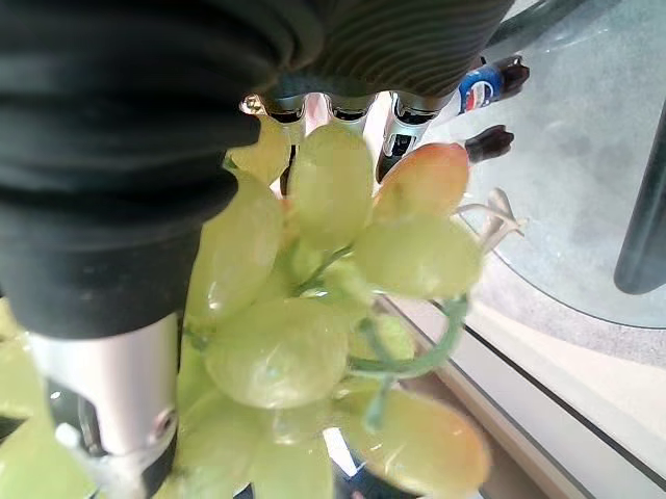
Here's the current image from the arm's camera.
camera distance: pixel 455,251 less than pixel 643,378?

yes

Give me the range from the camera to pixel 442,406. Measure in centimetres. No need to be exact. Reply in plain English.

Pixel 442,406 appears at a camera distance of 10 cm.

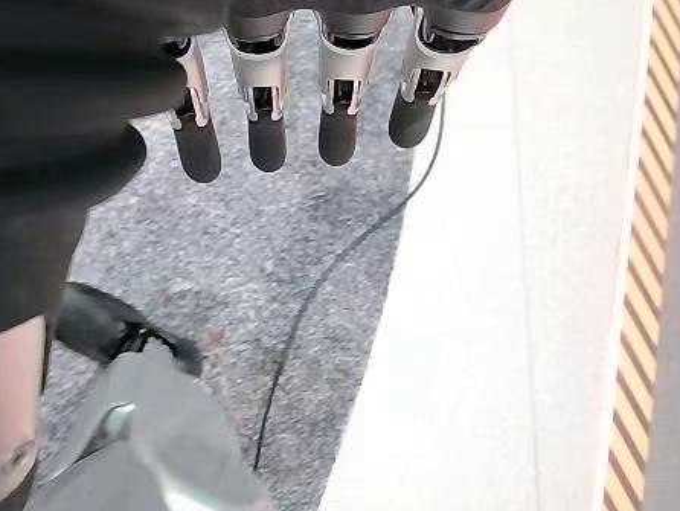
camera distance: pixel 136,473 less than pixel 371,196?

yes

Give me the range from the camera to pixel 654,433. Measure in centimetres. No need to be exact. Reply in plain English.

Pixel 654,433 appears at a camera distance of 85 cm.

